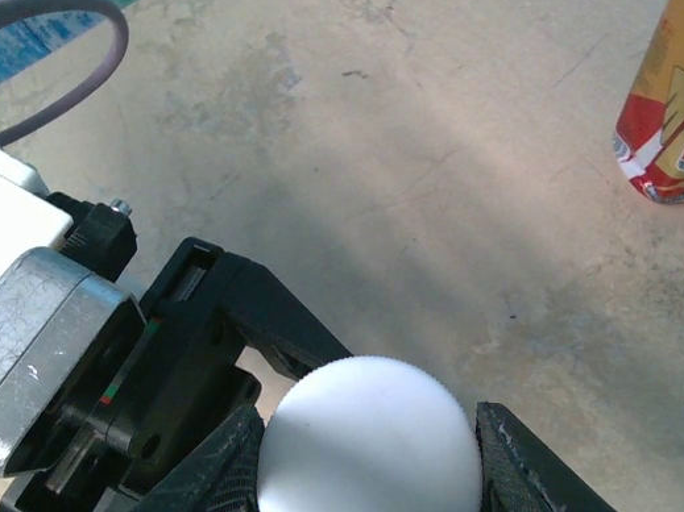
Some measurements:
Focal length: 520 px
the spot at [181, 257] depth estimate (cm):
18.3
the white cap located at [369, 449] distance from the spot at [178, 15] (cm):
52.7
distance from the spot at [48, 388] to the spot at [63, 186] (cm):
39.1
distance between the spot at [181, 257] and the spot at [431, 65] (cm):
29.8
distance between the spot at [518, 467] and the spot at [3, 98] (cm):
59.7
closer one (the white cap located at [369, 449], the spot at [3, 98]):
white cap located at [369, 449]
